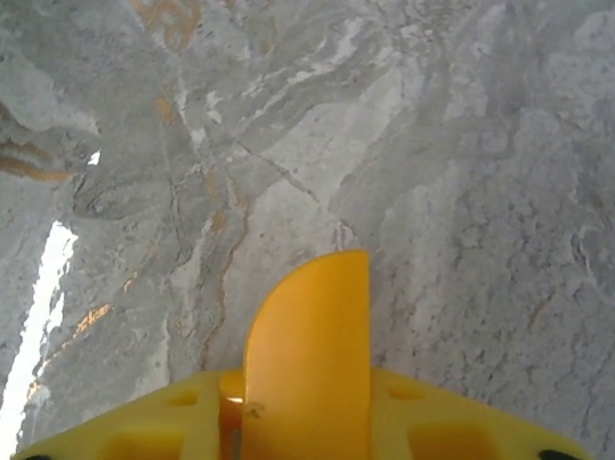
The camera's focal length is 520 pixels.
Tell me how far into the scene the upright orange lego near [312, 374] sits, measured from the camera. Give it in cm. The upright orange lego near [312, 374] lies at roughly 7.9 cm from the camera.
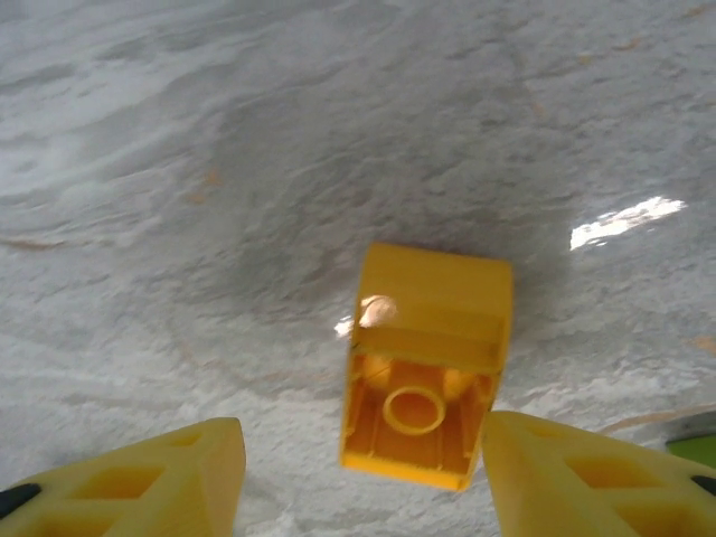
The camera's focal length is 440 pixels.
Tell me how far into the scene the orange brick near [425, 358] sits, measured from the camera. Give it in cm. The orange brick near [425, 358] lies at roughly 8.9 cm from the camera.
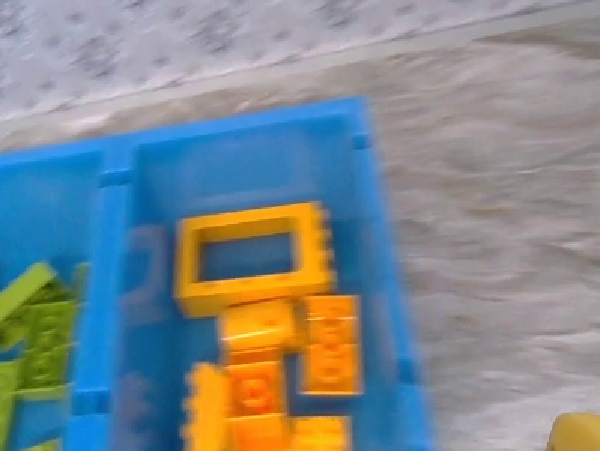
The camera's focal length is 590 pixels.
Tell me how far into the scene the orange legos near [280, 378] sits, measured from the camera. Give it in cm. The orange legos near [280, 378] lies at roughly 34.1 cm from the camera.
